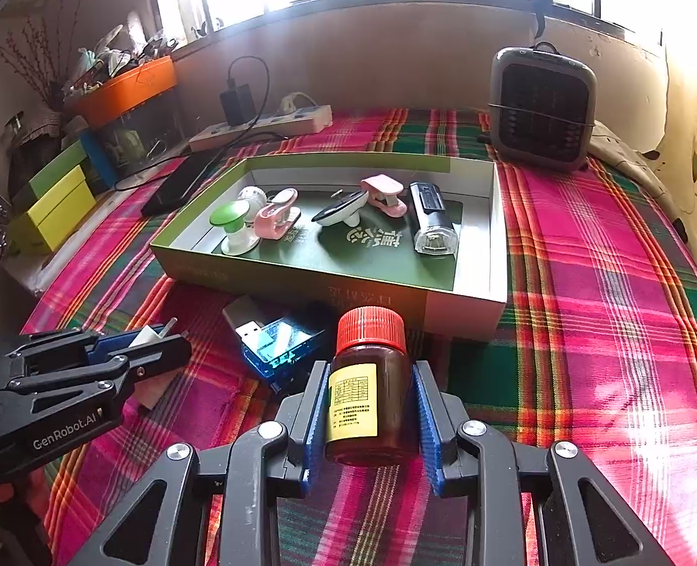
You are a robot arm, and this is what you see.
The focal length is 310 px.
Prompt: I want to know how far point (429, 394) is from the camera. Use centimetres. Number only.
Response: 9.2

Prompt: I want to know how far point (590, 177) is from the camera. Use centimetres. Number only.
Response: 26.5

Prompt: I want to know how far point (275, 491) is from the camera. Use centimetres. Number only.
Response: 6.6

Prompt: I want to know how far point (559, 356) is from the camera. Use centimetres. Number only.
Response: 13.7

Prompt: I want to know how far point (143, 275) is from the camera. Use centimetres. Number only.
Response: 24.4

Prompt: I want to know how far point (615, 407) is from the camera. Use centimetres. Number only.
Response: 10.7

